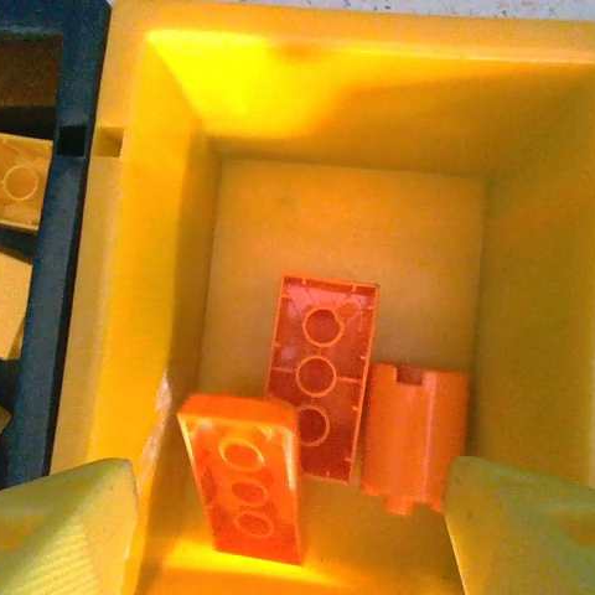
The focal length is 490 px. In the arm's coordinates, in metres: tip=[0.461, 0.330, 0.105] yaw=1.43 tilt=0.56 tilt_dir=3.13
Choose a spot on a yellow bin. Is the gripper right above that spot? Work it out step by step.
Yellow bin: pixel (381, 74)
Spot straight below the gripper: (302, 441)
Gap right in the picture ~ 0.021 m
Gap up in the picture ~ 0.089 m
Picture right, in the arm's axes = (cos(yaw), sin(yaw)) = (cos(1.43), sin(1.43)) = (0.140, 0.990)
Picture up, in the arm's axes = (-sin(yaw), cos(yaw)) = (-0.990, 0.140)
Move = gap right * picture right + gap up * picture up = 0.021 * (0.140, 0.990) + 0.089 * (-0.990, 0.140) = (-0.085, 0.033) m
Goal = tip + move = (0.461, 0.330) + (-0.085, 0.033) = (0.376, 0.363) m
Length of the move = sqrt((-0.085)**2 + 0.033**2) = 0.091 m
Lined up (within 0.02 m)? 0.091 >= 0.02, so no
